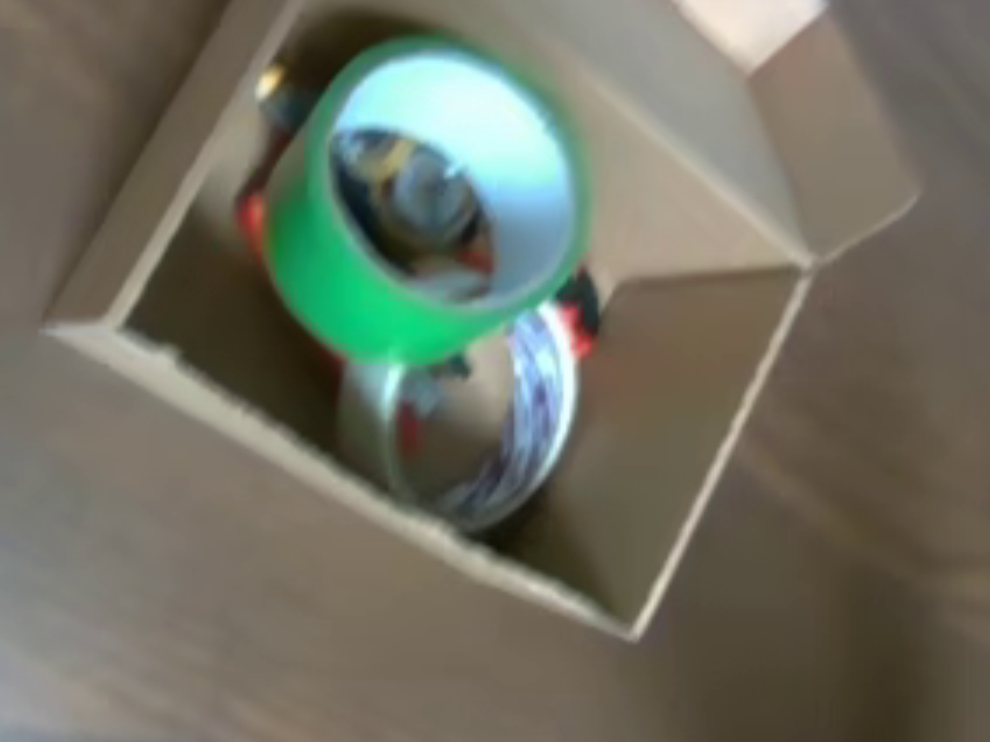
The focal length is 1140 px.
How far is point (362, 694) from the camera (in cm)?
43.9
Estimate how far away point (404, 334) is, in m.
0.34
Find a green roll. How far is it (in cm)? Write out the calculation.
Position in the image: (428, 89)
Edges: (332, 344), (523, 80)
Span in the image = √((523 - 332)² + (344 - 80)²) = 326 px
True span ≈ 9.6 cm
Distance = focal length × true span / span in the image = 1140 × 9.6 / 326 = 33.6 cm
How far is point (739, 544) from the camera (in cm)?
52.1
